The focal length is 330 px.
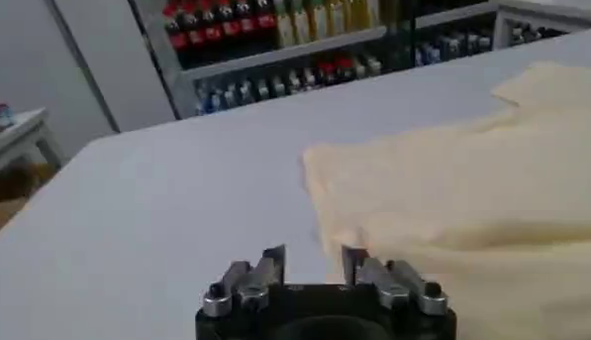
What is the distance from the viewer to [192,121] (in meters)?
0.659

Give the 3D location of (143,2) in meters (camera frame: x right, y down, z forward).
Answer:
(-0.566, -0.620, 1.212)

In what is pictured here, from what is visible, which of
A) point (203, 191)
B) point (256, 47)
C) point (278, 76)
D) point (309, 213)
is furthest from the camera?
point (278, 76)

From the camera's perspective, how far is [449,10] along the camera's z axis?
4.323 feet

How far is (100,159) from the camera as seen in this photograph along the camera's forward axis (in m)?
0.593

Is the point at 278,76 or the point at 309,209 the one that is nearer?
the point at 309,209

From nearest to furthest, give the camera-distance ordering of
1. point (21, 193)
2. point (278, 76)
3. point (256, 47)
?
point (256, 47), point (278, 76), point (21, 193)

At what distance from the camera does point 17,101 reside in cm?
194.4

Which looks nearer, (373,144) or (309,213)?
(309,213)

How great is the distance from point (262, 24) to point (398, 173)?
3.648 ft

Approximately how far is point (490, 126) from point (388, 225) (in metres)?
0.238

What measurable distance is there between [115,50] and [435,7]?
66.14 inches

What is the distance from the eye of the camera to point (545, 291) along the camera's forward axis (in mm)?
238

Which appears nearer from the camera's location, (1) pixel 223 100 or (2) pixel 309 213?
(2) pixel 309 213

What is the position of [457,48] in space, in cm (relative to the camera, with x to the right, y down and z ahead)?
(69.3, -51.9, 139.6)

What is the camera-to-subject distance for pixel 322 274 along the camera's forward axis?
289mm

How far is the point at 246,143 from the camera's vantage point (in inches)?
21.06

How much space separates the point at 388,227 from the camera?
31.6cm

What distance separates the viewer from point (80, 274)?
1.136ft

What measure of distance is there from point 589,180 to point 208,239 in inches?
15.59

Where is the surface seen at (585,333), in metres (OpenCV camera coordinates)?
(0.188, 0.106, 0.210)

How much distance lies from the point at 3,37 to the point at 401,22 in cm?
205.9

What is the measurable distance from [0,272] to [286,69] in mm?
1375
